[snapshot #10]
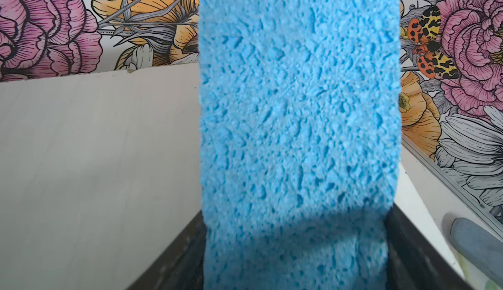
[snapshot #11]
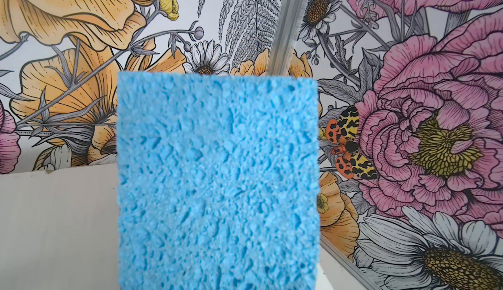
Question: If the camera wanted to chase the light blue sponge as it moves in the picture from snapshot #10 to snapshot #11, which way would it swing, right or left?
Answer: left

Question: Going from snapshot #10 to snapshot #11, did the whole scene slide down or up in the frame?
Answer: down

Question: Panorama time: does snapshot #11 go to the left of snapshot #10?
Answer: no

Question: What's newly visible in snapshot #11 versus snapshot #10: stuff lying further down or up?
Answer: up

